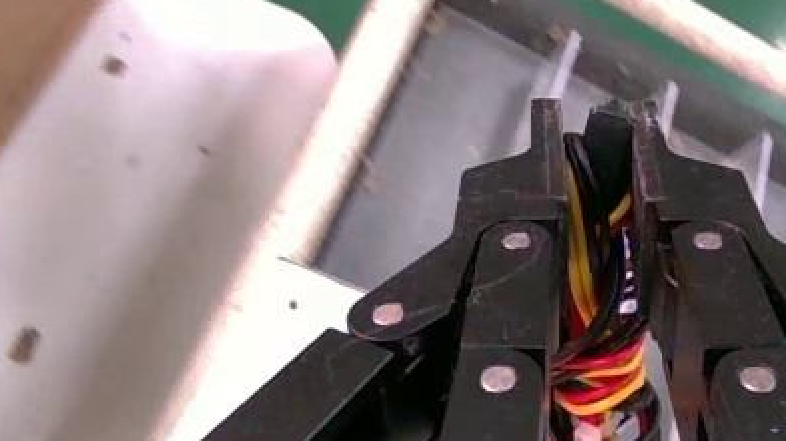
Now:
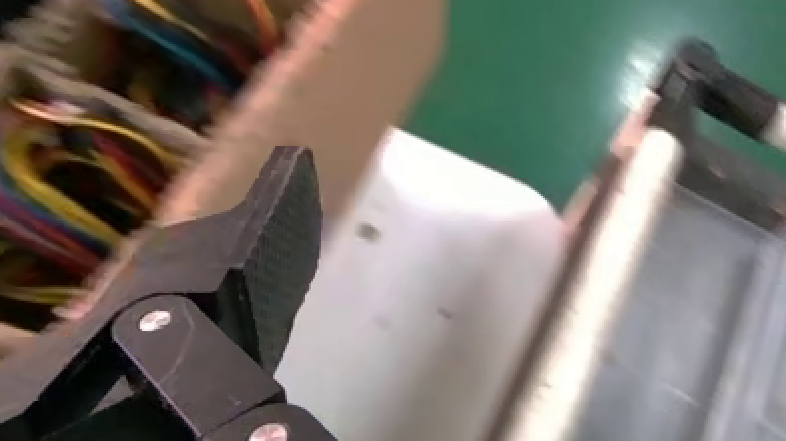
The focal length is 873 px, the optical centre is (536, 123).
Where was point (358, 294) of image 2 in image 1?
[102, 130]
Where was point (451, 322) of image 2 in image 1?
[211, 157]
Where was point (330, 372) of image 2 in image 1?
[76, 210]
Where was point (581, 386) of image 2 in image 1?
[317, 212]
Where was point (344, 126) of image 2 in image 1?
out of view
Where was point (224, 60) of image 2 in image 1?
out of view
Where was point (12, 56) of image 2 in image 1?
out of view
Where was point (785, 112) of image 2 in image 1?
out of view
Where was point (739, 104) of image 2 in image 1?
out of view
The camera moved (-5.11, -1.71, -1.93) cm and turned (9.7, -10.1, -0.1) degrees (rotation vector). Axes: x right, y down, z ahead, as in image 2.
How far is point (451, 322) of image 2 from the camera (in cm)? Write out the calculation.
Same point in image 1: (211, 157)
Lens distortion: small
Corrected for the turn = (211, 157) rotated by (-9.7, 10.1, 0.1) degrees = (372, 302)
Parallax in x = 372 - 451 = -79 px
Pixels from centre = 372 - 536 = -164 px
Depth = (focal length * move right - pixels from centre * move ahead) / parallax = (873 * (-5.11) - (-164) * (-1.93)) / (-79) = (-4461.03 - 316.52) / (-79) = -4777.55 / (-79) = 60.5 cm
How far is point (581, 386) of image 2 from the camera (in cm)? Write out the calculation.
Same point in image 1: (317, 212)
Lens distortion: small
Corrected for the turn = (317, 212) rotated by (-9.7, 10.1, 0.1) degrees = (471, 361)
Parallax in x = 471 - 581 = -110 px
Pixels from centre = 471 - 536 = -65 px
Depth = (focal length * move right - pixels from centre * move ahead) / parallax = (873 * (-5.11) - (-65) * (-1.93)) / (-110) = (-4461.03 - 125.45) / (-110) = -4586.48 / (-110) = 41.7 cm
